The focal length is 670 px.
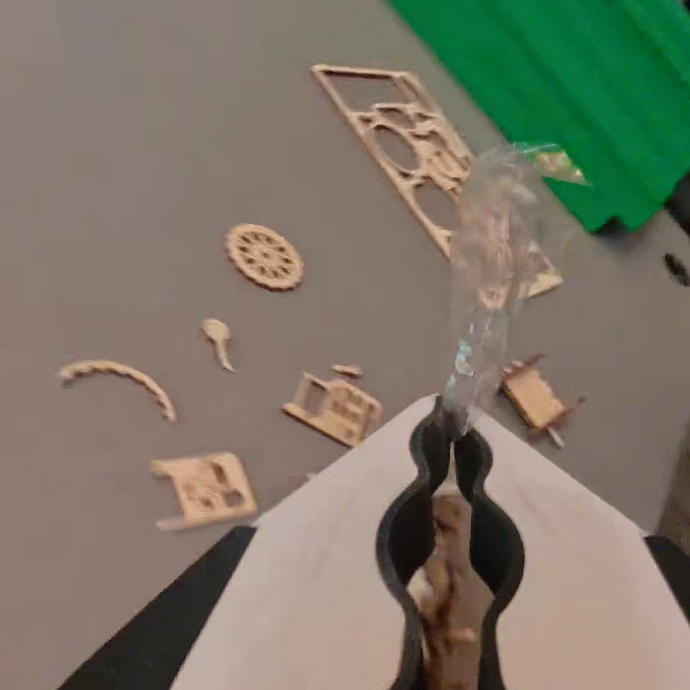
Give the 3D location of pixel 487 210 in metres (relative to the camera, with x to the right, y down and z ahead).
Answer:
(0.030, -0.026, 0.139)

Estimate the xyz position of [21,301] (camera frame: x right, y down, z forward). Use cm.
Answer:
(-9.8, -1.0, 23.9)

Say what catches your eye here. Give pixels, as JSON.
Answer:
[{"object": "clear bag", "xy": [491, 268]}]

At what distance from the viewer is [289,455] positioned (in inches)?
9.87

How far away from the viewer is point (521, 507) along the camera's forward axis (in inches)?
3.73

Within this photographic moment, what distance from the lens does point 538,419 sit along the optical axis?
12.44 inches

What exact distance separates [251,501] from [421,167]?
0.250 meters

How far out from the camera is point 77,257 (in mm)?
259

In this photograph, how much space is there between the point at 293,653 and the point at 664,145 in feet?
1.466

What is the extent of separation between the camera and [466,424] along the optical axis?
12.1cm

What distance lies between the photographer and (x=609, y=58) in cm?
43.3

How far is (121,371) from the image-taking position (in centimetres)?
23.7

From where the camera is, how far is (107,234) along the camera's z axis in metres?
0.272

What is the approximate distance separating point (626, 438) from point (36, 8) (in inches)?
13.45
